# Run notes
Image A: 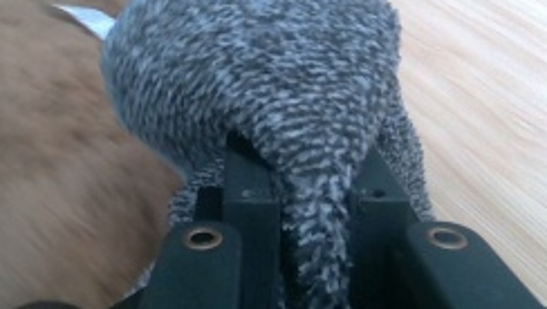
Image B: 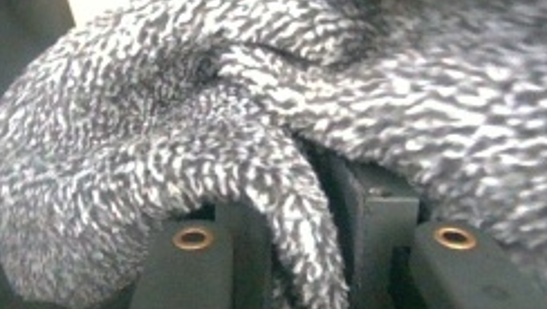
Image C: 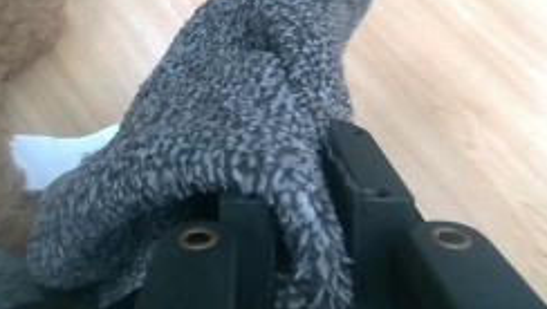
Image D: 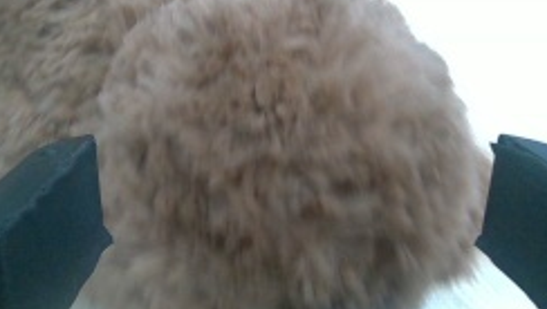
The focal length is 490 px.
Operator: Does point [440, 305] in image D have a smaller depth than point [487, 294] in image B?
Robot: nope
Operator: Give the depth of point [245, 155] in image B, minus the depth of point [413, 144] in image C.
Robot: -190 millimeters
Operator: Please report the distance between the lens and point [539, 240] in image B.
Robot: 82 millimeters
